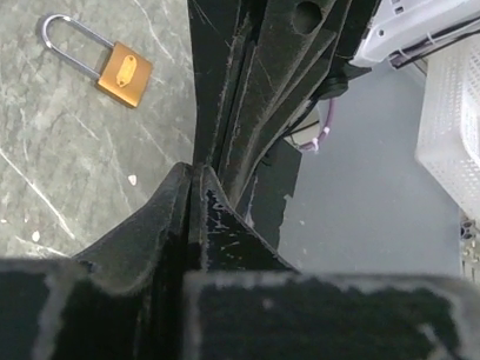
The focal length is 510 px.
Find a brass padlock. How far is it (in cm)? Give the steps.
Position in the image: (121, 80)
Edges: (40, 22), (145, 87)
Apparent size = sqrt((145 - 40)^2 + (87 - 22)^2) = 123 px
Physical size: about 11.8 cm
Distance = focal length * physical size / apparent size = 510 * 11.8 / 123 = 48.9 cm
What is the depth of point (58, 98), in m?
0.47
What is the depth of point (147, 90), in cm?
53.7
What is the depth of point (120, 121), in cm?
50.2
